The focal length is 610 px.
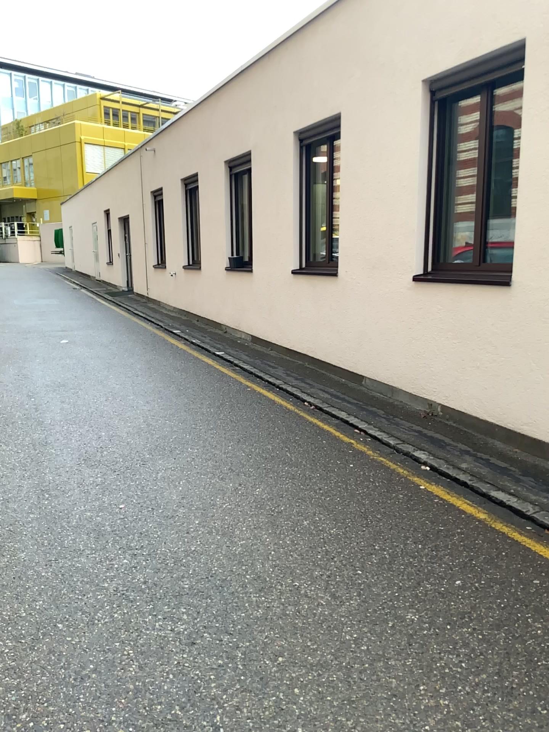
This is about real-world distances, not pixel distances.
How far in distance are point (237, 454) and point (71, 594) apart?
201 cm

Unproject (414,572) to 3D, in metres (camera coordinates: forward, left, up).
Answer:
(2.96, -0.69, -1.04)

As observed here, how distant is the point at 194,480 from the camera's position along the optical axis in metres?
4.00

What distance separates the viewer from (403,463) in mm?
4484

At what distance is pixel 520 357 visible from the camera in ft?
15.0

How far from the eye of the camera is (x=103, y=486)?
12.6 ft

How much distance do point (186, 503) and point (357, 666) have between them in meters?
1.63

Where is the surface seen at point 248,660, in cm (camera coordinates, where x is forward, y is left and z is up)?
(228, 9, -113)

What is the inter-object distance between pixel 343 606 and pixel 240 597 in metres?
0.45

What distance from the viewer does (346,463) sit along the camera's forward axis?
4473 millimetres

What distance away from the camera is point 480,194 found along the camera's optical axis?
15.4ft

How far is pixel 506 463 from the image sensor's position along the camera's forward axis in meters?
4.40

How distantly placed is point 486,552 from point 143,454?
2.43 meters

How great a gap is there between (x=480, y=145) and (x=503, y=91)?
40 centimetres

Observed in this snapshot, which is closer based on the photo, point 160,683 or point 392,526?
point 160,683

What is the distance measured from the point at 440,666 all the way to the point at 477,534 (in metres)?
1.21

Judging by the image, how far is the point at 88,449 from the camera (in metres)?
4.48

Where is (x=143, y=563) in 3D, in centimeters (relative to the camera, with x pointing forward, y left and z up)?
(294, 63, -99)

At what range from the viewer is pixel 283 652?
2332 millimetres
